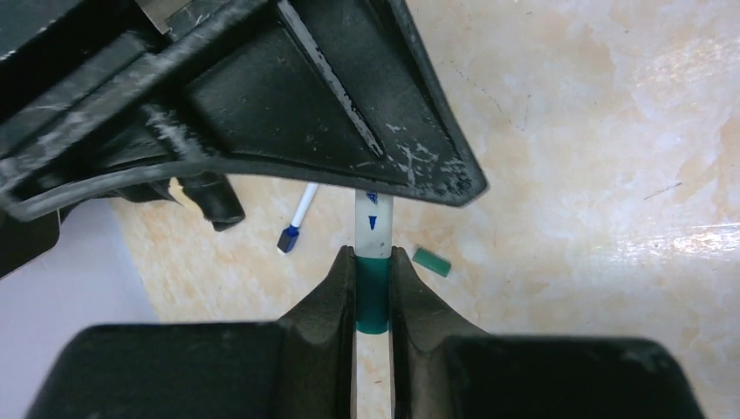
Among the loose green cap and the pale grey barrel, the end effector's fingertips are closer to the pale grey barrel.
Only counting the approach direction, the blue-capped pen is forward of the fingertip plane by 14.2 centimeters.
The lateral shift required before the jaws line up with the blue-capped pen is 7.6 centimeters to the left.
